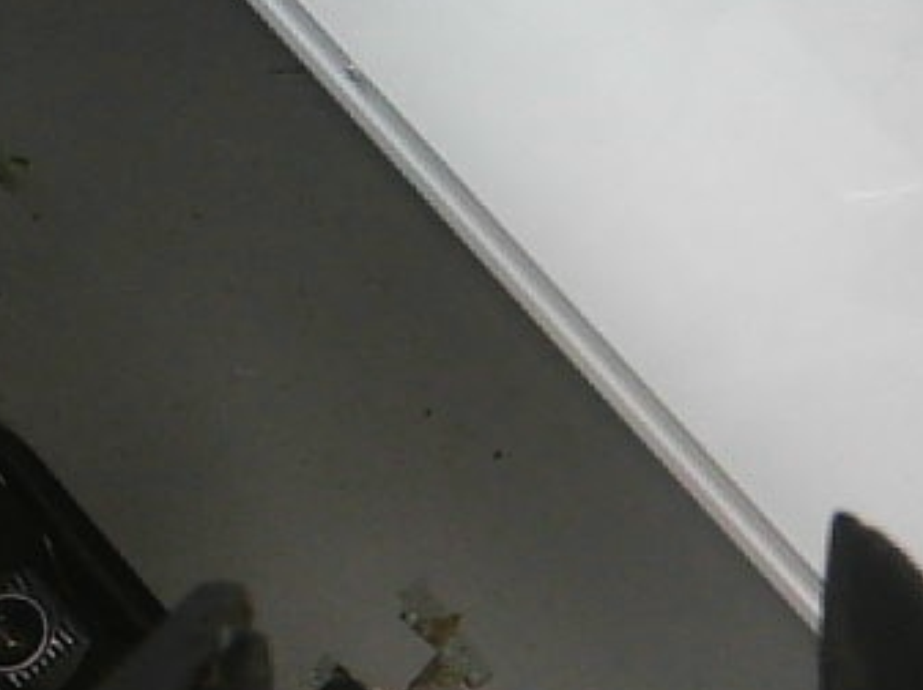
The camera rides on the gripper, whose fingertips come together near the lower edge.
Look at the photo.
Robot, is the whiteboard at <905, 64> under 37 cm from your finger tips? yes
